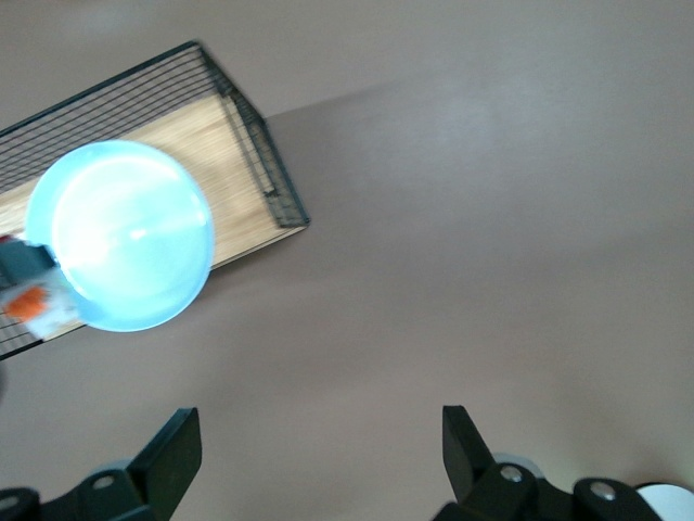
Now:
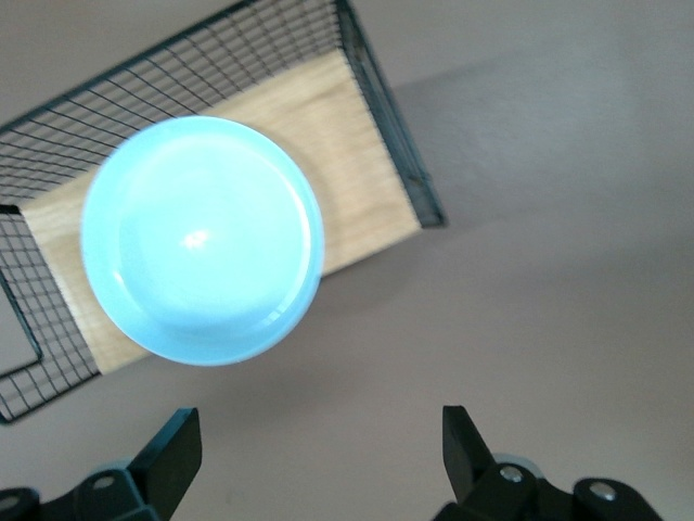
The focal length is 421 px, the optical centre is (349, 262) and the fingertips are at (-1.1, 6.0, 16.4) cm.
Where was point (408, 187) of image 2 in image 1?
[274, 198]
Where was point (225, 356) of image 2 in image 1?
[142, 325]
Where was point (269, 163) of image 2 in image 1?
[171, 177]
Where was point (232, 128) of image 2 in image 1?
[140, 150]
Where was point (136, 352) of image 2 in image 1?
[73, 324]
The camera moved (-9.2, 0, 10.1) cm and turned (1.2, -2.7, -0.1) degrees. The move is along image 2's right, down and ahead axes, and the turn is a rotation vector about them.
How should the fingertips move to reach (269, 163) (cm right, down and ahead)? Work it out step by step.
Match in image 1: (171, 177)
Lens distortion: small
Without the rotation = (171, 177) rotated by (-1.2, 2.7, 0.1) degrees = (195, 187)
Parallax in x = 195 - 269 = -74 px
Pixels from centre = 195 - 349 = -154 px
Depth = (focal length * move right - pixels from centre * move ahead) / parallax = (421 * (-9.2) - (-154) * 10.1) / (-74) = (-3873.2 - (-1555.4)) / (-74) = -2317.8 / (-74) = 31.3 cm
Right of the camera = (x - centre x) * depth / focal length = (269 - 349) * 31.3 / 421 = -5.9 cm
Down from the camera = (y - centre y) * depth / focal length = (163 - 262) * 31.3 / 421 = -7.4 cm
From the fingertips = (right, down, depth) - fingertips = (-5.9, -7.4, 31.3) - (-1.1, 6.0, 16.4) = (-4.8, -13.4, 14.9) cm
If I closed now, would that point be between the fingertips? no
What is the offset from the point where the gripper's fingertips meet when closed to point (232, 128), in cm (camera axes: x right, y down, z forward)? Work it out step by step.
Match in image 1: (140, 150)
Lens distortion: small
Without the rotation = (140, 150) rotated by (-1.2, 2.7, 0.1) degrees = (165, 161)
Parallax in x = 165 - 232 = -67 px
Pixels from centre = 165 - 349 = -184 px
Depth = (focal length * move right - pixels from centre * move ahead) / parallax = (421 * (-9.2) - (-184) * 10.1) / (-67) = (-3873.2 - (-1858.4)) / (-67) = -2014.8 / (-67) = 30.1 cm
Right of the camera = (x - centre x) * depth / focal length = (232 - 349) * 30.1 / 421 = -8.4 cm
Down from the camera = (y - centre y) * depth / focal length = (128 - 262) * 30.1 / 421 = -9.6 cm
From the fingertips = (right, down, depth) - fingertips = (-8.4, -9.6, 30.1) - (-1.1, 6.0, 16.4) = (-7.3, -15.6, 13.7) cm
If I closed now, would that point be between the fingertips? no
